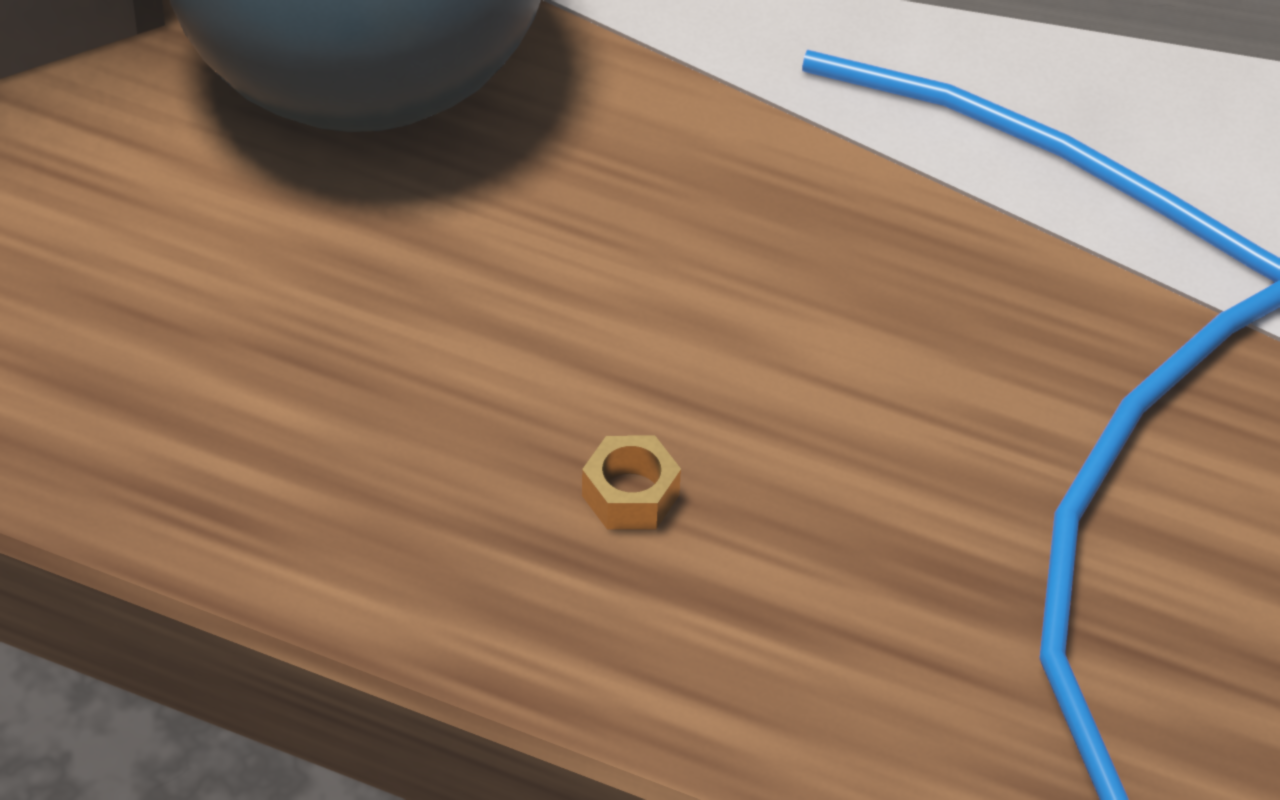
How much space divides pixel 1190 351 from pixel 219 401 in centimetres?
15.1

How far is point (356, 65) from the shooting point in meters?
0.508

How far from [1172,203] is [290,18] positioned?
14.6cm

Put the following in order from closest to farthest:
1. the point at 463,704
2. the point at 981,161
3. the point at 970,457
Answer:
1. the point at 463,704
2. the point at 970,457
3. the point at 981,161

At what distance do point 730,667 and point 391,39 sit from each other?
111mm

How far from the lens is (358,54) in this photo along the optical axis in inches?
19.94

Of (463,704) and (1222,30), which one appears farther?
(1222,30)

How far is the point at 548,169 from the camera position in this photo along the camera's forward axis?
1.775 ft

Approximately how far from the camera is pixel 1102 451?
50.0cm

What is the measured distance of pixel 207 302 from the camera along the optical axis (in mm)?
521

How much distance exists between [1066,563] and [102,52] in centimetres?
18.8

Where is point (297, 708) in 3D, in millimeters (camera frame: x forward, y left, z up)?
(488, 51, -46)

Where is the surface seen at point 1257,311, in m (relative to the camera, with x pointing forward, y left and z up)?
(0.520, -0.098, 0.014)

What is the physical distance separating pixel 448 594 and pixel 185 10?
0.343ft

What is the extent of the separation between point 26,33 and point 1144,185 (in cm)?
18.6

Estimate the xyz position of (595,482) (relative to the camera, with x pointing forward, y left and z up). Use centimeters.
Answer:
(49.1, 0.7, -1.2)

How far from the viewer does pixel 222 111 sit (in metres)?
0.547

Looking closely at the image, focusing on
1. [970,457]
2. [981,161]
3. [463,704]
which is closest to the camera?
[463,704]

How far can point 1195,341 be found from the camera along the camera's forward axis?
1.690 ft

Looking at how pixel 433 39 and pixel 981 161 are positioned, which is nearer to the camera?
pixel 433 39

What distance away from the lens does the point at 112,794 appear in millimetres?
1302

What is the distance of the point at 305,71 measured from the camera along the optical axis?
0.510 m
